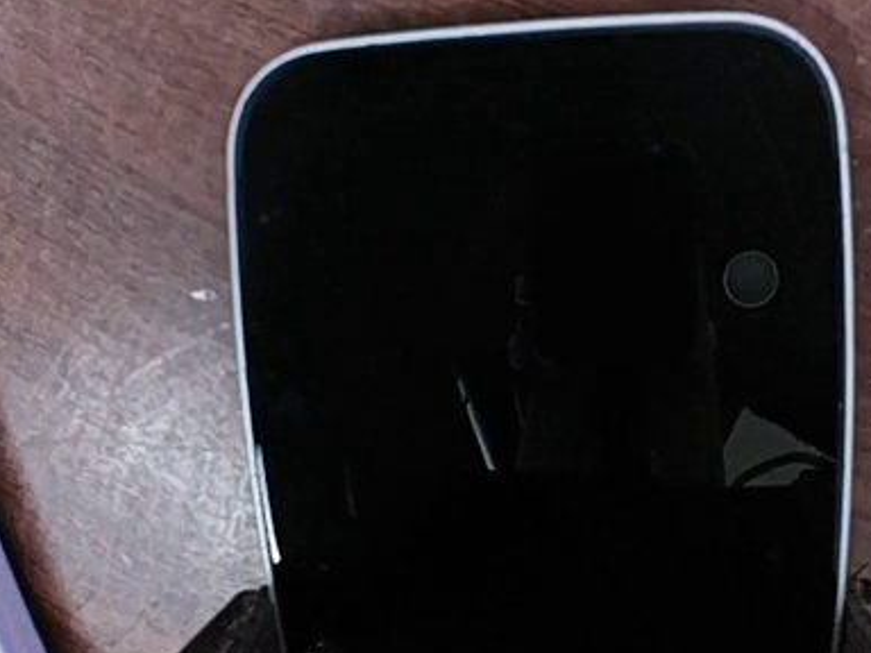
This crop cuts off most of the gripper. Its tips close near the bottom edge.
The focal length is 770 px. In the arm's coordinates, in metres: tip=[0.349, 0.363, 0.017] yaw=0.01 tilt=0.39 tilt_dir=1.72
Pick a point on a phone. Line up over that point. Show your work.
Phone: at (545, 275)
Spot straight below the gripper: (565, 635)
Error right in the image ≈ -0.002 m
Error up in the image ≈ 0.049 m
Image right, in the arm's axes = (cos(yaw), sin(yaw)) = (cos(0.01), sin(0.01)) = (1.000, 0.010)
Image up, in the arm's axes = (-sin(yaw), cos(yaw)) = (-0.010, 1.000)
Move = error right × image right + error up × image up = -0.002 × (1.000, 0.010) + 0.049 × (-0.010, 1.000) = (-0.002, 0.049) m
New position = tip + move = (0.349, 0.363) + (-0.002, 0.049) = (0.347, 0.412) m
Distance to move = √((-0.002)² + 0.049²) = 0.049 m
Already lined up (within 0.02 m)? 0.049 ≥ 0.02, so no
